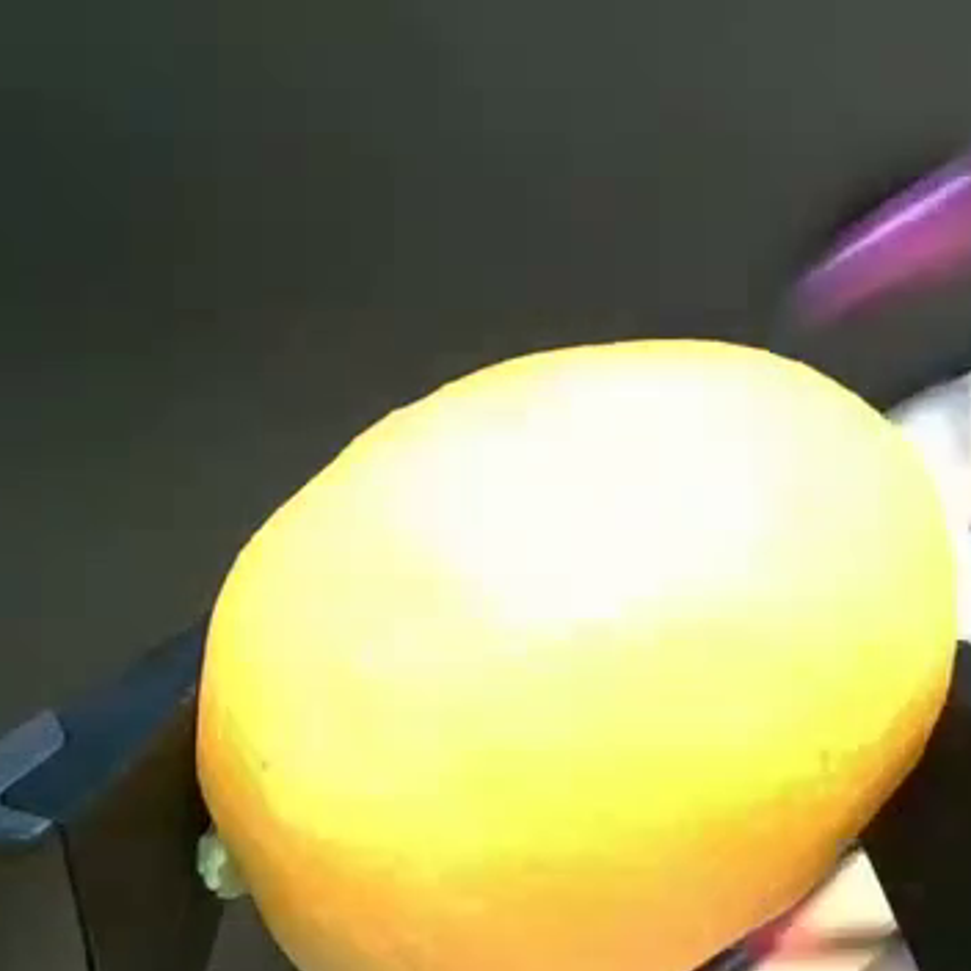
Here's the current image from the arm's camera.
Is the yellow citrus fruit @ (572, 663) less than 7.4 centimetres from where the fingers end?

Yes.

